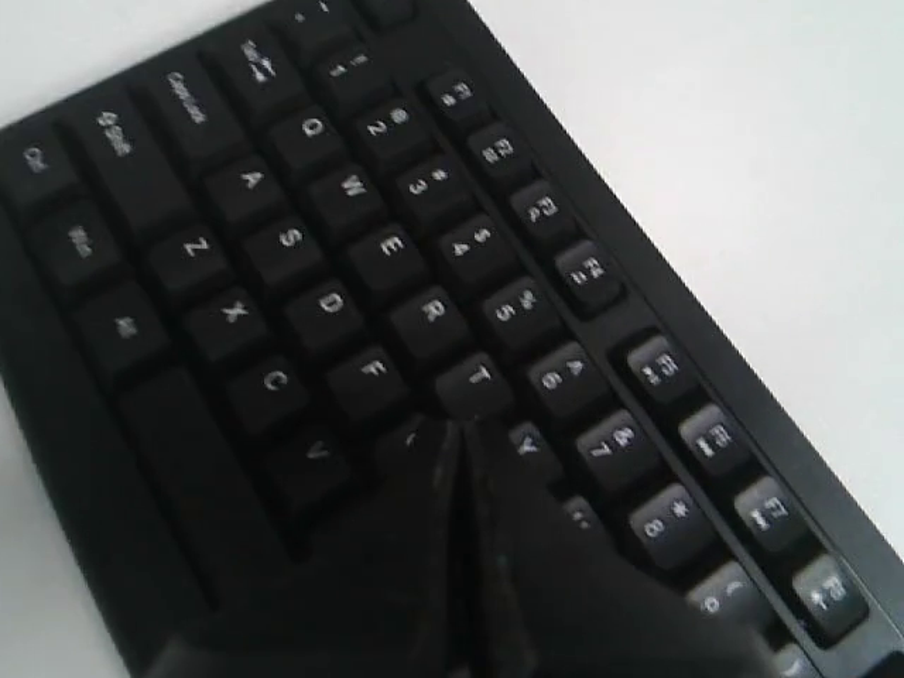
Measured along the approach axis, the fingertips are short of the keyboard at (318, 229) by 5.9 cm.
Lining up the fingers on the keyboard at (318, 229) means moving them 3.2 cm left and 3.4 cm up.
